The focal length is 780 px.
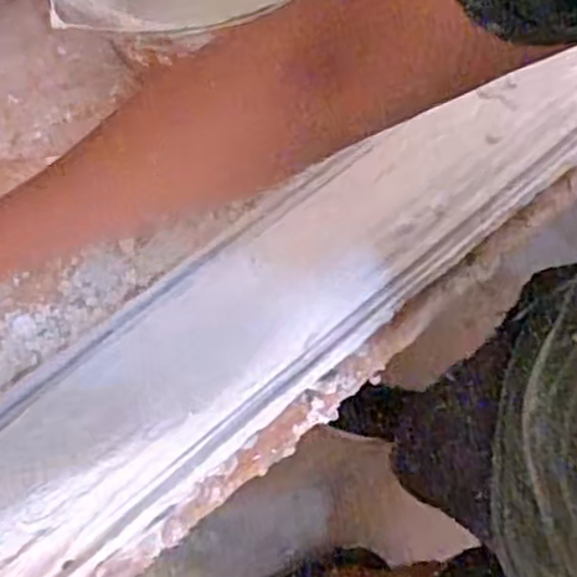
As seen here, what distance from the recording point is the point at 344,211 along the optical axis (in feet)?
2.126

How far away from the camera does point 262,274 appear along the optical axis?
2.070 ft

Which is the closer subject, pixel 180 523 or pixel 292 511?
pixel 180 523

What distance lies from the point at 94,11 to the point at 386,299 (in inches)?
12.35

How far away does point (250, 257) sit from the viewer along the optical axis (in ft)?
2.079

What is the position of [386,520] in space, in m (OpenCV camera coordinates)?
(0.163, 0.399, 1.441)

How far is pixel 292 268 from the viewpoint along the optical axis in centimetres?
63.4

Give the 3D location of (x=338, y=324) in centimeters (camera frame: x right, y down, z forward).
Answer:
(3.6, 2.7, 62.1)

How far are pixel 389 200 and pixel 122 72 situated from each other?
0.281 m

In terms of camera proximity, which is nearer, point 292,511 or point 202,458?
point 202,458

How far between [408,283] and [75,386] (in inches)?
10.65

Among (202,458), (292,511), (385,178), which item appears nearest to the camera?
(202,458)

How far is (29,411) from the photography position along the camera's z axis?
1.835 feet

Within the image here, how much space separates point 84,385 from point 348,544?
0.967 metres

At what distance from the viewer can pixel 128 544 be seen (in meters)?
0.574

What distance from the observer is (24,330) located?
627 mm

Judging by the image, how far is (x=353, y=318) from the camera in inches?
24.54

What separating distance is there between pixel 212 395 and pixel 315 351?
0.086 meters

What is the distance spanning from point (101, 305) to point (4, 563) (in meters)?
0.210

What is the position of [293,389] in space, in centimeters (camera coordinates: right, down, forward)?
(0.2, 7.4, 60.1)

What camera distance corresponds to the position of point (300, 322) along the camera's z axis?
62.0 cm

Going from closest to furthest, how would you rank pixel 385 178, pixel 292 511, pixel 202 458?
pixel 202 458
pixel 385 178
pixel 292 511
